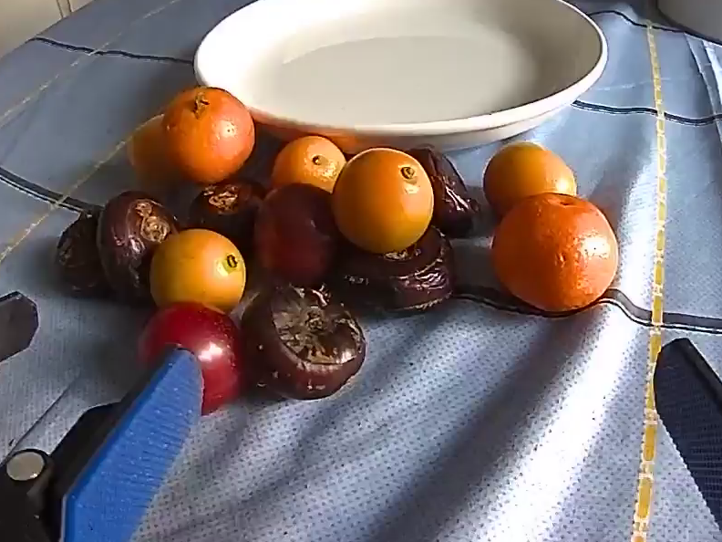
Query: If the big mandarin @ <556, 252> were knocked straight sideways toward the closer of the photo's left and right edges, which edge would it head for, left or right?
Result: Right
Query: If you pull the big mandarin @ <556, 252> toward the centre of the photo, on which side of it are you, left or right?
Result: Left
